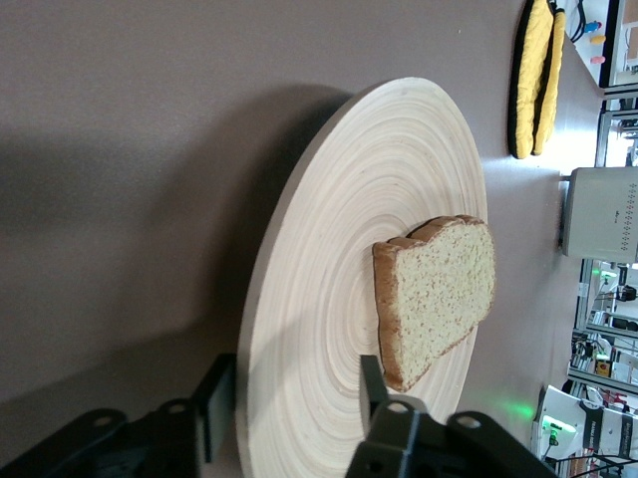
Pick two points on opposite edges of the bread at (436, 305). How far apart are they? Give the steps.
Actual size ≈ 11.2 cm
Edges: (431, 220), (439, 357)
Size in the image = √((439 - 431)² + (357 - 220)²) = 137 px
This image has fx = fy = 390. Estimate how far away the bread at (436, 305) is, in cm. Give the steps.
Depth = focal length · actual size / size in the image = 390 · 11.2 / 137 = 31.9 cm
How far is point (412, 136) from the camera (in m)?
0.251
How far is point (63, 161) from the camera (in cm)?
13.5
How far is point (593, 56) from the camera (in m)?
1.236
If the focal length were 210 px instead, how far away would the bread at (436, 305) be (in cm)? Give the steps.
Depth = focal length · actual size / size in the image = 210 · 11.2 / 137 = 17.2 cm
